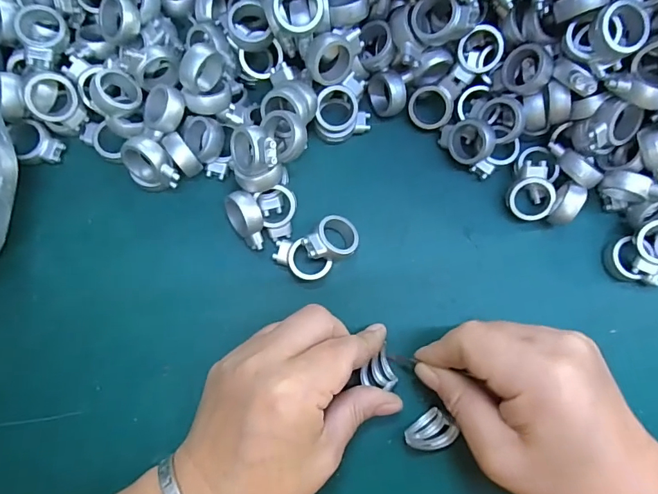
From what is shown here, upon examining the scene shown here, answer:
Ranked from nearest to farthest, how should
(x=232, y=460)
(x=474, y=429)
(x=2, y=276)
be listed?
1. (x=232, y=460)
2. (x=474, y=429)
3. (x=2, y=276)

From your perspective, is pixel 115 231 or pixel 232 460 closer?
pixel 232 460

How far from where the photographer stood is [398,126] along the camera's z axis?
280 mm

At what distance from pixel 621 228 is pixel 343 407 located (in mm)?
200

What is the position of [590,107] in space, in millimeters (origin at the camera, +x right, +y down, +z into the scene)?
(145, -77, 249)

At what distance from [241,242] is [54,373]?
0.127 m

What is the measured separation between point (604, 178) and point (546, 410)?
0.146 m

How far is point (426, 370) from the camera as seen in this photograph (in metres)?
0.234

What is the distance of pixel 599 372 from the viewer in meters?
0.201

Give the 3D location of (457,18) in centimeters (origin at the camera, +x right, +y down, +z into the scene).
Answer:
(6.7, -11.9, 23.5)

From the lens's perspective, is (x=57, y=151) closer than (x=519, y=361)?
No

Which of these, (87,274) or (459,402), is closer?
(459,402)

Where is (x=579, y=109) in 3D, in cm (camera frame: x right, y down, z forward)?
(14.1, -7.7, 25.2)

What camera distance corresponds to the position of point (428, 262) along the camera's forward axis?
0.268 m

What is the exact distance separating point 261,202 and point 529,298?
0.169 meters

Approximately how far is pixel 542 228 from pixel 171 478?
24.2 cm

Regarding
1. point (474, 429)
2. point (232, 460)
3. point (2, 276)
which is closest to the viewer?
point (232, 460)

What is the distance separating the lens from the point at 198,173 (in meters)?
0.263

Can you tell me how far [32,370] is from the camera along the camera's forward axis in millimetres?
251

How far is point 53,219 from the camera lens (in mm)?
263

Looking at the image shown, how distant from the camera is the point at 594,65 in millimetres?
234

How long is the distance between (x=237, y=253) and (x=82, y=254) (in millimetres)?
90

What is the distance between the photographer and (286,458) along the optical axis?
18.9 centimetres
